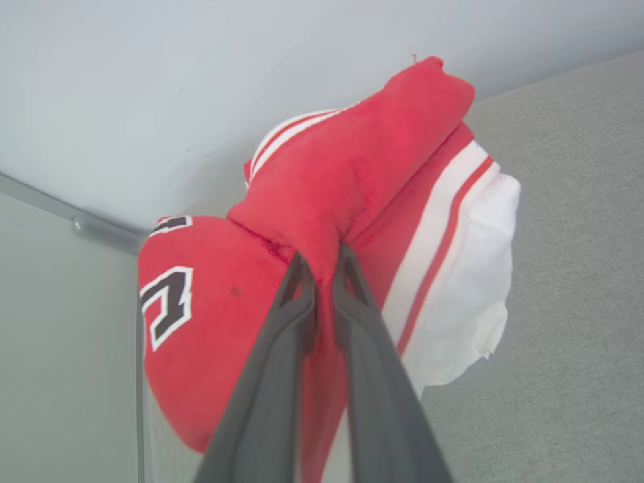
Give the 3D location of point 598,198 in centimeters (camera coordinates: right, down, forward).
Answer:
(27.7, -4.3, 30.6)

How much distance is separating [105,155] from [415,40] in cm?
51.3

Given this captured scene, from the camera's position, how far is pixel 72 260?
0.605 meters

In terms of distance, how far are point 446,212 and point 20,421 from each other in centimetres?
62.1

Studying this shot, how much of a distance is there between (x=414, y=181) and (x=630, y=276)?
29.8cm

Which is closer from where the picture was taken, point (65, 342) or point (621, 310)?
point (621, 310)

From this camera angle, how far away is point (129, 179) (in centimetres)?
60.1

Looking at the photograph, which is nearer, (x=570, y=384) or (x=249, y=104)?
(x=570, y=384)

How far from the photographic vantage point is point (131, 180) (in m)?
0.602

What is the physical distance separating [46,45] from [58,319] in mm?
412

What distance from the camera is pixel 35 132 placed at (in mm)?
471

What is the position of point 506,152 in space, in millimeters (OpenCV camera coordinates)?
(208, -100, 353)

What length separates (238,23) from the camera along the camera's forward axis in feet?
1.268

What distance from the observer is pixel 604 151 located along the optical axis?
0.322 m

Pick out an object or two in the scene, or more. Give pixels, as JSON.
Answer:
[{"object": "garment", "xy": [341, 188]}]

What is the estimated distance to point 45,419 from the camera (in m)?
0.483

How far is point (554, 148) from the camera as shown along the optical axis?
339 millimetres

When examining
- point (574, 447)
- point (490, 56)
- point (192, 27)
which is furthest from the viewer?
point (490, 56)
